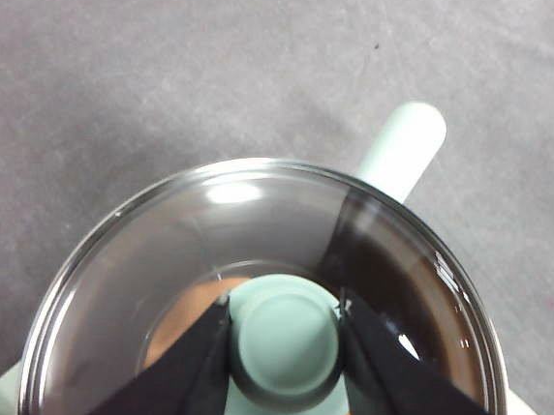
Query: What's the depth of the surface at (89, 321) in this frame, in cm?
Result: 15.3
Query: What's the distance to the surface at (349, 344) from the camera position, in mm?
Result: 104
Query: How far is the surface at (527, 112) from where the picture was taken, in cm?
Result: 39.0
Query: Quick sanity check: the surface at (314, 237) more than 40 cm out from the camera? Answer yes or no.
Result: No
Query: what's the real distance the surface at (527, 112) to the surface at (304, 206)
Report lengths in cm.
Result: 31.3
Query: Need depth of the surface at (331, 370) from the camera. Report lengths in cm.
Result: 10.6
